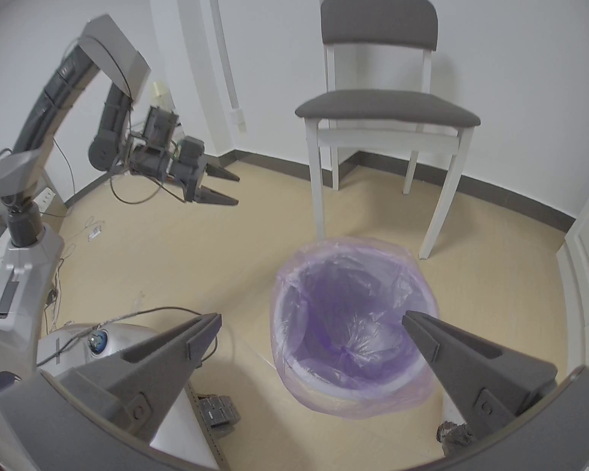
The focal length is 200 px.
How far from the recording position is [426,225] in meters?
0.639

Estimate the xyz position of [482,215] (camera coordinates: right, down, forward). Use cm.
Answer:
(79.4, -7.1, 61.5)

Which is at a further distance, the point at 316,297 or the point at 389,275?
the point at 316,297

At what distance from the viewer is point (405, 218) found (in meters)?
0.686

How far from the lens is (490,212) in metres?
0.613

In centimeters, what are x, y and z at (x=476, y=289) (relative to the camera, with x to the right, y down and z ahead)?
(52.9, 17.2, 42.9)

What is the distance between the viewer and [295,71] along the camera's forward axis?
634mm

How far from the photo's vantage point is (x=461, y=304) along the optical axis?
0.418 metres

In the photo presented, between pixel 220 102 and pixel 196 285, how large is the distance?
108.8cm

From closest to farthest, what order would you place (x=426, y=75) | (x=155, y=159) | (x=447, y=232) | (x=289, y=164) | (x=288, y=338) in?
(x=288, y=338), (x=155, y=159), (x=426, y=75), (x=447, y=232), (x=289, y=164)

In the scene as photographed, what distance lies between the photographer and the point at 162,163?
0.286m

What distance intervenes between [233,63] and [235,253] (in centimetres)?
97.4

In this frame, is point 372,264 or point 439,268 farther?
point 439,268

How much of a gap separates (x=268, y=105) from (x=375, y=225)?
0.753m

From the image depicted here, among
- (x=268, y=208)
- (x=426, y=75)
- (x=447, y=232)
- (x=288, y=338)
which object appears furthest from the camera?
(x=268, y=208)

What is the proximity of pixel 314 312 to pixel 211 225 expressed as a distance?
0.678 m

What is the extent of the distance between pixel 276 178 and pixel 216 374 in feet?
3.022

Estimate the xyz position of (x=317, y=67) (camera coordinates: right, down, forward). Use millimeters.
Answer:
(75, -617, 569)

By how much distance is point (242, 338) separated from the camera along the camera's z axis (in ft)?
1.571

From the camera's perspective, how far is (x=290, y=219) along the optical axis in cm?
78.8

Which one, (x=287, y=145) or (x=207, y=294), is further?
(x=287, y=145)

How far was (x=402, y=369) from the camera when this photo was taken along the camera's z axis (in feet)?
0.642

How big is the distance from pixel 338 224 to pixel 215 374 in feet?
2.000
